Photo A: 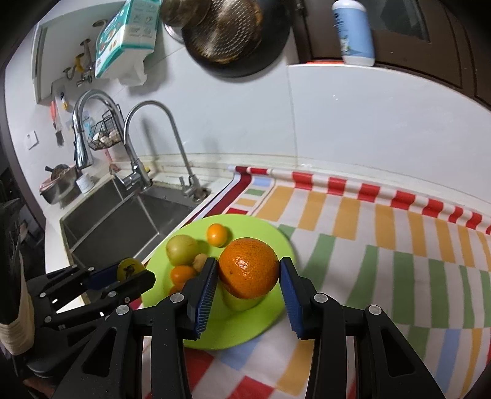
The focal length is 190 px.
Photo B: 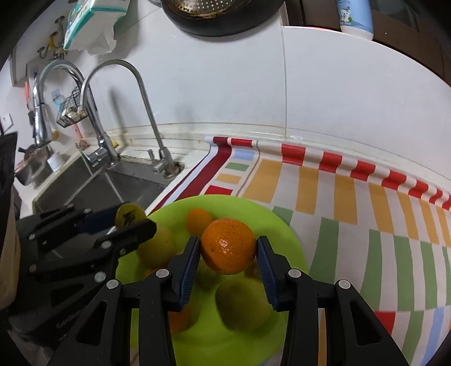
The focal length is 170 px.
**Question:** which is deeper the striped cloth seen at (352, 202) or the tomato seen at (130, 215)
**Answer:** Probably the striped cloth.

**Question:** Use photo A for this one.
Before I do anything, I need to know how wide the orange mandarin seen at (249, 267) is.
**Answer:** Maybe 3.7 centimetres.

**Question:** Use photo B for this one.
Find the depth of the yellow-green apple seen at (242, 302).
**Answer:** About 10.9 centimetres from the camera.

